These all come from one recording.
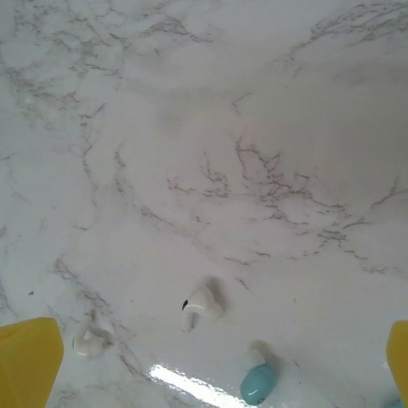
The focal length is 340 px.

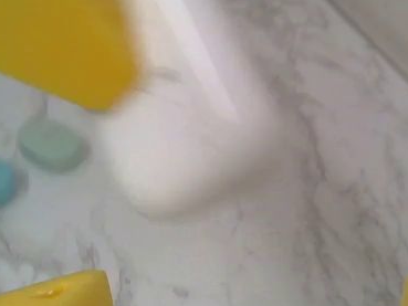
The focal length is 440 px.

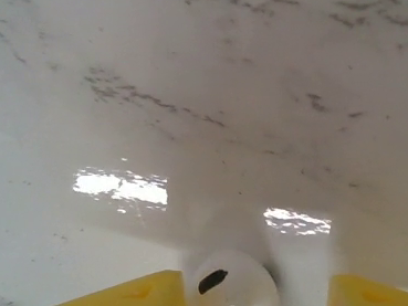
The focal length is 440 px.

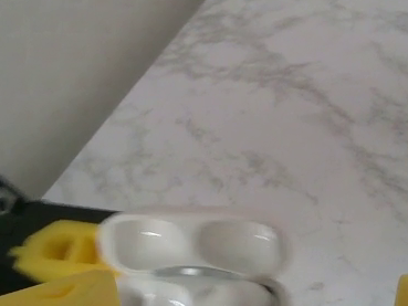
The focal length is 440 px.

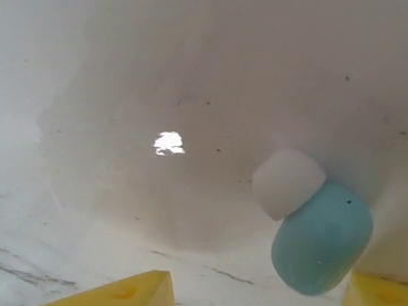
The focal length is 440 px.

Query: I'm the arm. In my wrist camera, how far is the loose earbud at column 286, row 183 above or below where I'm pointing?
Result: 2.7cm up
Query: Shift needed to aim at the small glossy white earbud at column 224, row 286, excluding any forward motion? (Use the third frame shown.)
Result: 0.7cm left / 0.1cm up
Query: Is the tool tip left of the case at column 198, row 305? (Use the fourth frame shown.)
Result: No
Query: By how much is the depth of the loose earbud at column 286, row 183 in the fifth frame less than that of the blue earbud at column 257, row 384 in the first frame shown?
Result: 9.5cm
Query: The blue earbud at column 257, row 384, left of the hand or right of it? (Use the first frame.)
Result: Right
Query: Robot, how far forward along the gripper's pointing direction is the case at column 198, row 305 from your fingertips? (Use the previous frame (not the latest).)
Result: 2.5cm
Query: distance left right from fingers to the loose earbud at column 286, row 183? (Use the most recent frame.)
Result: 0.6cm right
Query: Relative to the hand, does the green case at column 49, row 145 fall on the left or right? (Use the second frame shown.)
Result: Left
